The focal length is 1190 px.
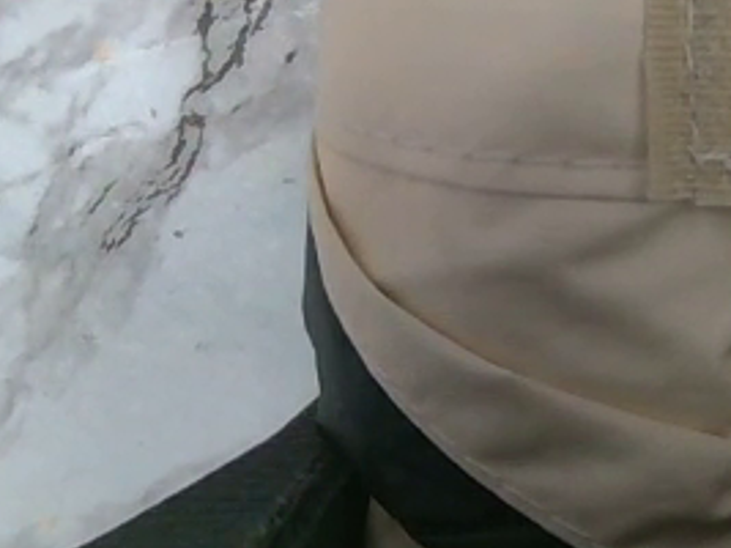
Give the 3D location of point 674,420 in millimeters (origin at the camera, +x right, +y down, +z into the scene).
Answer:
(24, 12, 92)

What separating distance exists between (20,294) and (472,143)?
0.296 feet

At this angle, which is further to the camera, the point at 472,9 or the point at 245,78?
the point at 245,78

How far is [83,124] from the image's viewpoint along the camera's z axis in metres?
0.15

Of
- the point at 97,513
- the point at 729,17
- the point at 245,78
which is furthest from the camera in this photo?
the point at 97,513

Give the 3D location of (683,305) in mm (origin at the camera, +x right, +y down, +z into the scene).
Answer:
(24, 2, 88)

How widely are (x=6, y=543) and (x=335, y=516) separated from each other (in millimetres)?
92

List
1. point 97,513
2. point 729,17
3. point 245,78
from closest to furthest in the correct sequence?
point 729,17 < point 245,78 < point 97,513

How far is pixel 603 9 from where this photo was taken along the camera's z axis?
0.08m

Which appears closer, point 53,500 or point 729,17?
point 729,17

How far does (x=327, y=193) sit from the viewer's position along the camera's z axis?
0.10 metres

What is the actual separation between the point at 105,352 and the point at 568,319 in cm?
8.7

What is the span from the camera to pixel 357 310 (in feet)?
0.32

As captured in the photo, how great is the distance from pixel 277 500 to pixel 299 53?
0.215 ft

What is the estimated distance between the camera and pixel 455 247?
0.300 ft

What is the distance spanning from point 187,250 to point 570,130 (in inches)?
3.17

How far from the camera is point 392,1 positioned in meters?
0.09

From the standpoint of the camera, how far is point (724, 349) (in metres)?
0.09

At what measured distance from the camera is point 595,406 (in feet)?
0.30

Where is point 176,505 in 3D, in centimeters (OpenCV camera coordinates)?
(-1.4, 1.8, 9.8)

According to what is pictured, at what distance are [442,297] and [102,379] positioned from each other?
82mm

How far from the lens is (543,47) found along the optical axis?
0.08 metres
